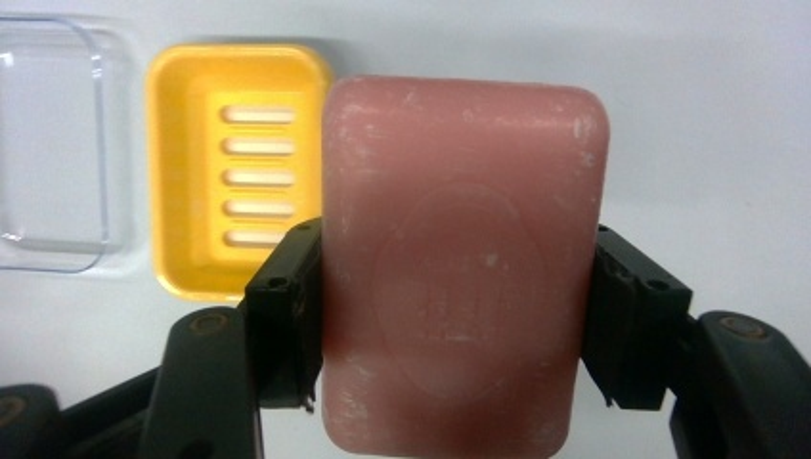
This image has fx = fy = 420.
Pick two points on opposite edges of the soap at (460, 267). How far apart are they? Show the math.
Actual size ≈ 5.2 cm
Edges: (325, 266), (590, 268)
Size in the image = √((590 − 325)² + (268 − 266)²) = 265 px
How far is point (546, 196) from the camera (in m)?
0.076
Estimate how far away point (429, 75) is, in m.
0.231
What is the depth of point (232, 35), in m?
0.234
